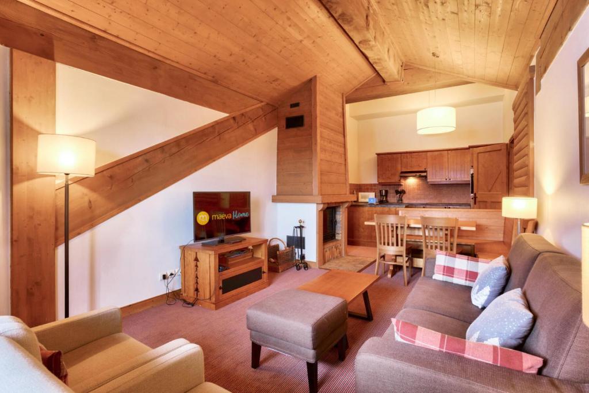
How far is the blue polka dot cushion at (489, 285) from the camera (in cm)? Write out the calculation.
Endpoints: (504, 256), (478, 308)
Real size ≈ 40.6 cm
Size in the image = √((504 − 478)² + (308 − 256)²) = 58 px
Focal length ≈ 300 px
Distance = focal length × real size ÷ size in the image = 300 × 40.6 ÷ 58 = 210.0 cm
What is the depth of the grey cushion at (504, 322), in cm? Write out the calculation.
Endpoints: (468, 340), (521, 289)
Real size ≈ 33.4 cm
Size in the image = √((521 − 468)² + (340 − 289)²) = 74 px
Distance = focal length × real size ÷ size in the image = 300 × 33.4 ÷ 74 = 135.4 cm
